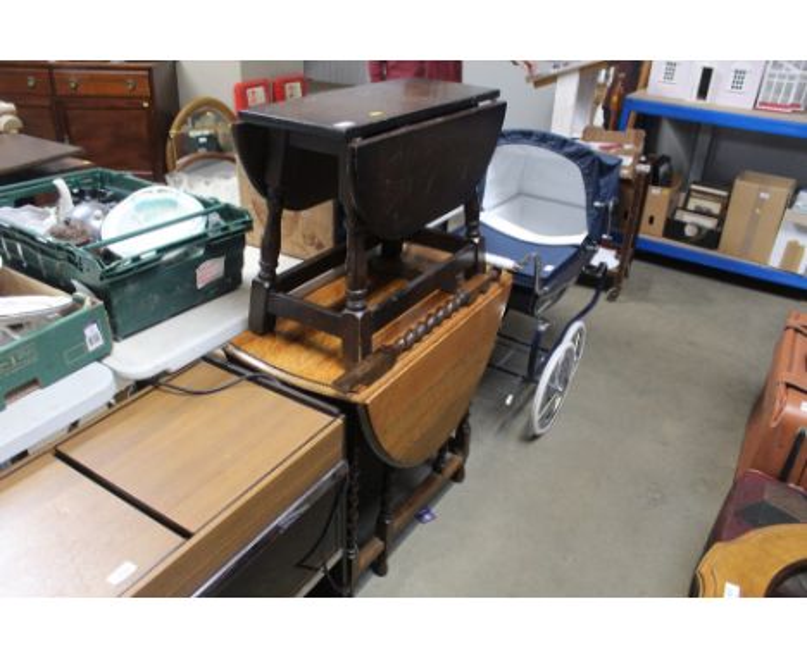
Question: is the point at 219,80 more distant from the lens than the white ceramic plate seen at 152,216
Answer: Yes

Question: how far away is the pram seen at 547,252 from the camera in this shot
Use m. A rough figure will do. Just the number.
Answer: 3.0

Question: Which of these is closer to the viewer: the point at 697,279 or the point at 256,415?
Answer: point at 256,415

Question: Which of these is closer to the viewer: the point at 66,107 or the low wooden table seen at 394,395?
Answer: low wooden table seen at 394,395

